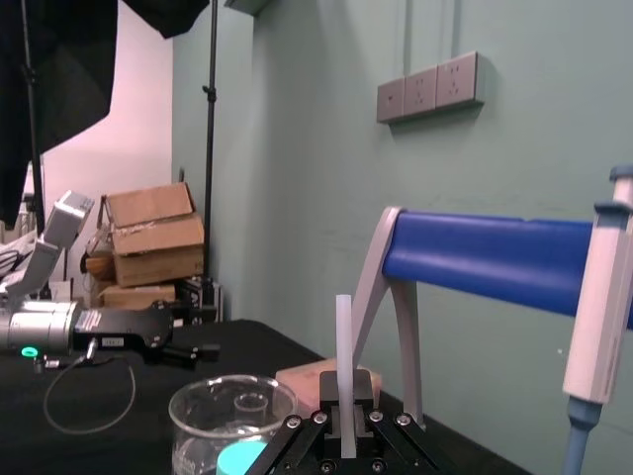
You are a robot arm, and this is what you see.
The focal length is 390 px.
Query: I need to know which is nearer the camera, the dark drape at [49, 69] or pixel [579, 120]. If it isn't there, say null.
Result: I'd say pixel [579, 120].
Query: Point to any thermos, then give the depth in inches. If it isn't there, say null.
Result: null
